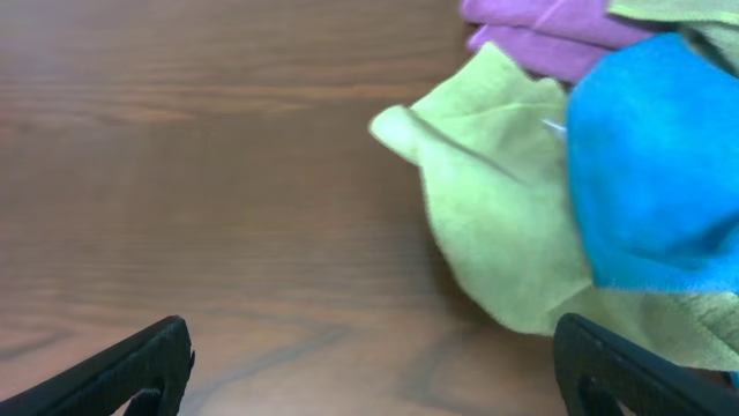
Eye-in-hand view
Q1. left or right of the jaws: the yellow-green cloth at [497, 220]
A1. To grasp the yellow-green cloth at [497, 220], the jaws have to slide right.

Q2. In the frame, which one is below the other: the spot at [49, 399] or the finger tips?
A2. The spot at [49, 399] appears below the finger tips in the frame.

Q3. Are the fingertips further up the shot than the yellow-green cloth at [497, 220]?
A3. No.

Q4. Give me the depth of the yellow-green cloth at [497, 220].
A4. In camera coordinates, the yellow-green cloth at [497, 220] has a depth of 20.0 cm.

